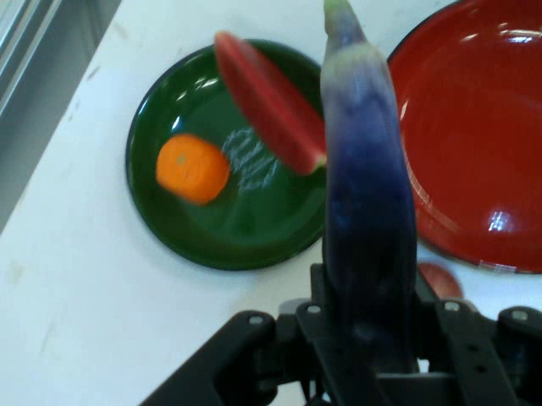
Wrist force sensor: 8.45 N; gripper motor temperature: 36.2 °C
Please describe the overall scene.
A black gripper is positioned at a long, dark purple eggplant above a white surface. A green plate holding an orange item and a long red item lies to the left, and a glossy red dish lies to the right. A small part of a reddish object is also visible behind the gripper.

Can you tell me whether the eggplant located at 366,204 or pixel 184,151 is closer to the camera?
the eggplant located at 366,204

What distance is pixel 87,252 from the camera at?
52.2 centimeters

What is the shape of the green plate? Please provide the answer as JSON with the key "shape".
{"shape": "round"}

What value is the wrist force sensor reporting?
8.45 N

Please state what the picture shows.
The picture shows a black gripper at a purple eggplant, with a green plate of food-like items and a red dish on a white surface.

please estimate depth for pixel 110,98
54.5 centimeters

